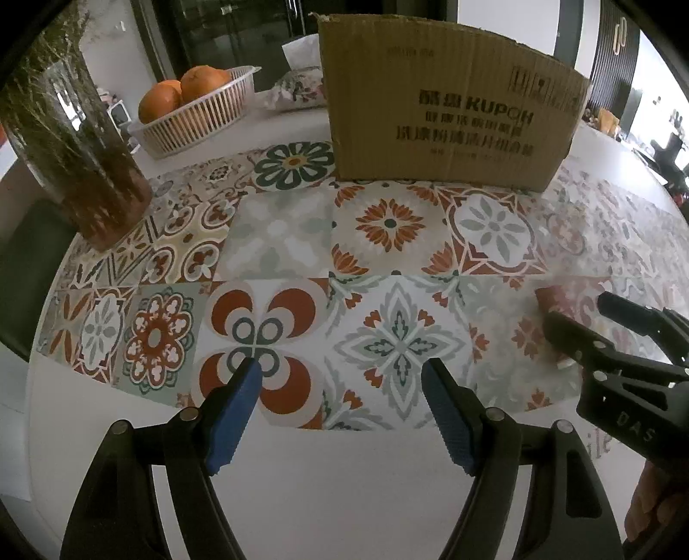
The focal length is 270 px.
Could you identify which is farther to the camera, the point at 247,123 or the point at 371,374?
the point at 247,123

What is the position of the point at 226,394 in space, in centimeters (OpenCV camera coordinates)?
(-4.2, 3.7, 8.5)

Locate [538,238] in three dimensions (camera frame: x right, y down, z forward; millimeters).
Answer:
(178, -50, 188)

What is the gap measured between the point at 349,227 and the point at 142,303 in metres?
0.195

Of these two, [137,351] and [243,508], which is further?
[137,351]

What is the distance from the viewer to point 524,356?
0.142m

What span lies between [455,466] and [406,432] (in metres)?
0.038

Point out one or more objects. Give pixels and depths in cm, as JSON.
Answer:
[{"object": "packet", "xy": [559, 301], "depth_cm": 14.0}, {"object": "floral tissue pack", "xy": [297, 86], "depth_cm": 30.1}]

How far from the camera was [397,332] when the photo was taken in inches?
6.31

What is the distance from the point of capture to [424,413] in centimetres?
13.5

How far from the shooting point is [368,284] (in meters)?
0.178

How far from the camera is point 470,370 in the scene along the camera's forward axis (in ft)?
0.472

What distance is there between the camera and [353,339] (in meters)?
0.161

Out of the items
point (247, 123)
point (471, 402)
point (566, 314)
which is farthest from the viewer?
point (247, 123)

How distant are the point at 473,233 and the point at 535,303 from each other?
7.6 centimetres

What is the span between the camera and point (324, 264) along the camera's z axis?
18.9 cm

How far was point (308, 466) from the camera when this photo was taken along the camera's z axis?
12.6cm

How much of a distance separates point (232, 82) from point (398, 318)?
1.328ft
